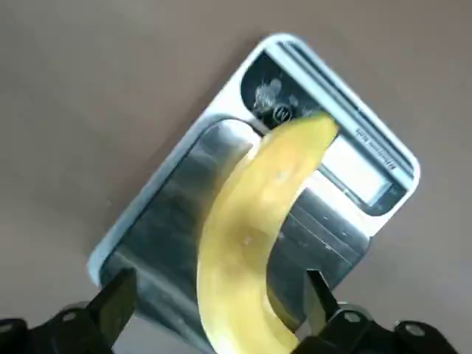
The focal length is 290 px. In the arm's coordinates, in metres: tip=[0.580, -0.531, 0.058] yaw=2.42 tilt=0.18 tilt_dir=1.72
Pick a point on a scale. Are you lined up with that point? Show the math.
Scale: pixel (165, 221)
Spot straight below the gripper: (221, 270)
Offset right in the picture ~ -0.034 m
Offset up in the picture ~ 0.018 m
Picture right, in the arm's axes = (cos(yaw), sin(yaw)) = (cos(2.42), sin(2.42)) = (-0.751, 0.661)
Picture up, in the arm's axes = (-sin(yaw), cos(yaw)) = (-0.661, -0.751)
Move = offset right * picture right + offset up * picture up = -0.034 * (-0.751, 0.661) + 0.018 * (-0.661, -0.751) = (0.014, -0.036) m
New position = tip + move = (0.580, -0.531) + (0.014, -0.036) = (0.594, -0.567) m
Distance to move = sqrt(0.014**2 + (-0.036)**2) = 0.039 m
Lined up (within 0.02 m)? 0.039 >= 0.02, so no
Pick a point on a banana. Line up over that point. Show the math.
Banana: pixel (247, 244)
Spot straight below the gripper: (221, 270)
Offset right in the picture ~ 0.014 m
Offset up in the picture ~ 0.014 m
Picture right, in the arm's axes = (cos(yaw), sin(yaw)) = (cos(2.42), sin(2.42)) = (-0.751, 0.661)
Picture up, in the arm's axes = (-sin(yaw), cos(yaw)) = (-0.661, -0.751)
Move = offset right * picture right + offset up * picture up = 0.014 * (-0.751, 0.661) + 0.014 * (-0.661, -0.751) = (-0.020, -0.001) m
New position = tip + move = (0.580, -0.531) + (-0.020, -0.001) = (0.560, -0.532) m
Distance to move = sqrt((-0.020)**2 + (-0.001)**2) = 0.02002 m
Lined up to begin with (within 0.02 m)? 0.02002 >= 0.02, so no
